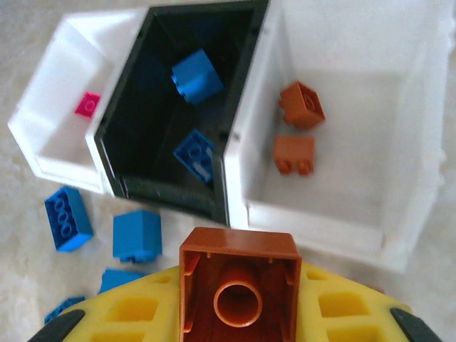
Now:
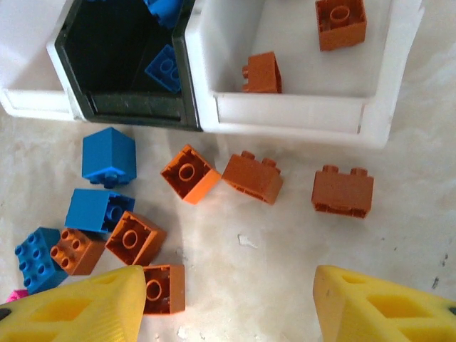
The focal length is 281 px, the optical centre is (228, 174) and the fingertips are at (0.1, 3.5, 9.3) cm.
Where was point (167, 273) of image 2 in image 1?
out of view
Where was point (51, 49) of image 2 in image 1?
[89, 138]
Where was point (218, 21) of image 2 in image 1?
[252, 137]
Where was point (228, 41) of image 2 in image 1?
[259, 148]
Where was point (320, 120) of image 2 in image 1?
[344, 240]
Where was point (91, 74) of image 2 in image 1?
[124, 158]
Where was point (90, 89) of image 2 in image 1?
[123, 172]
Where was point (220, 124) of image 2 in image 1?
[249, 227]
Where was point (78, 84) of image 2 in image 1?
[112, 170]
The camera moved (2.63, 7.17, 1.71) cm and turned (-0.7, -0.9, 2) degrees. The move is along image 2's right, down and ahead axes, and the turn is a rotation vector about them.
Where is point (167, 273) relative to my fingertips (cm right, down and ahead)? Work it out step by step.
In image 1: out of view, so can't triangulate
Depth ≈ 19.2 cm
Right of the camera = (x − centre x) × depth ÷ focal length = (167 − 228) × 19.2 ÷ 281 = -4.2 cm
Down from the camera = (y − centre y) × depth ÷ focal length = (273 − 174) × 19.2 ÷ 281 = 6.8 cm
Offset = (right, down, depth) − fingertips = (-4.2, 6.8, 19.2) − (0.1, 3.5, 9.3) = (-4.3, 3.3, 9.9) cm
Would closing now pinch that exact spot? no
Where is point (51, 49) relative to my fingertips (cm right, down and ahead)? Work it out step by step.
In image 1: (89, 138)
Lens distortion: small
Corrected for the turn = (89, 138) rotated by (0.7, 0.9, -2) degrees = (93, 140)
Shift in y = 140 − 49 = 91 px
Pixels from centre = 140 − 174 = -34 px
Depth = (focal length × move down − pixels from centre × move ahead) ÷ shift = (281 × 7.17 − (-34) × 1.71) ÷ 91 = (2014.77 − (-58.14)) ÷ 91 = 2072.91 ÷ 91 = 22.8 cm
Right of the camera ≈ -14.6 cm
Down from the camera ≈ -10.2 cm
Offset = (right, down, depth) − fingertips = (-14.6, -10.2, 22.8) − (0.1, 3.5, 9.3) = (-14.7, -13.7, 13.5) cm
Would closing now pinch that exact spot? no
